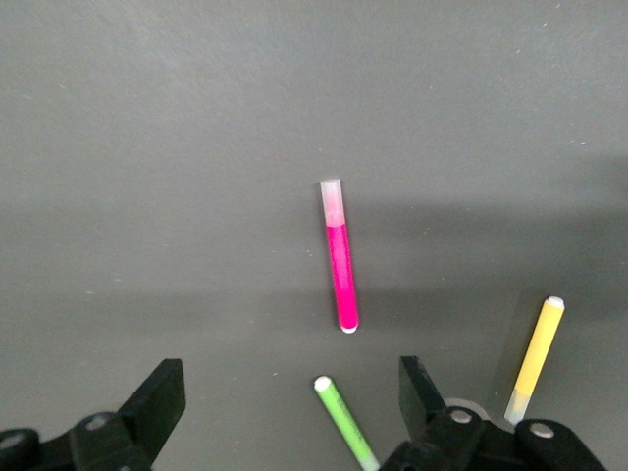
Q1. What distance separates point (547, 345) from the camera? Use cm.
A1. 33.1 cm or so.

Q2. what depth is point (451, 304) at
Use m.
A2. It's about 0.334 m away.

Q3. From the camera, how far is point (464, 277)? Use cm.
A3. That's 32.6 cm.

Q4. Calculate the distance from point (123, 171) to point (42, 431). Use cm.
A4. About 26.9 cm.

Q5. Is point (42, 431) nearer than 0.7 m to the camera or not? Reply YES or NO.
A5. YES

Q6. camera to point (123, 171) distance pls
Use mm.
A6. Point (123, 171) sits about 293 mm away.

